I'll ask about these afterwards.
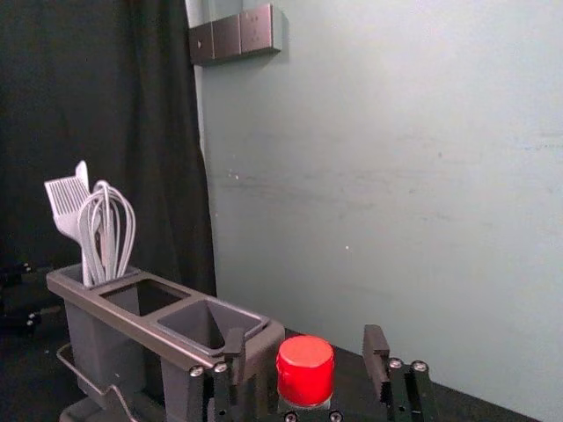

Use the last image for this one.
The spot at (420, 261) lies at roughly 687 mm from the camera.
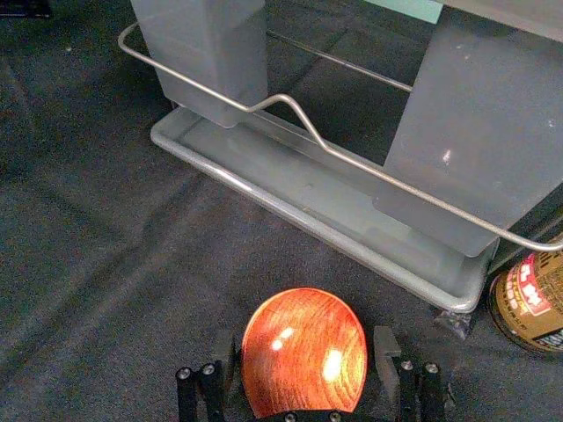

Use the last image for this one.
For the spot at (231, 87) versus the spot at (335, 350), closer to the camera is the spot at (335, 350).
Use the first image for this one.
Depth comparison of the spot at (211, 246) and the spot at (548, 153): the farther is the spot at (211, 246).
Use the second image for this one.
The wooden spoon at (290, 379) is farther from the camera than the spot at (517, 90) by 58 mm.
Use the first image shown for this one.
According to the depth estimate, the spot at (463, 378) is 687 mm from the camera.
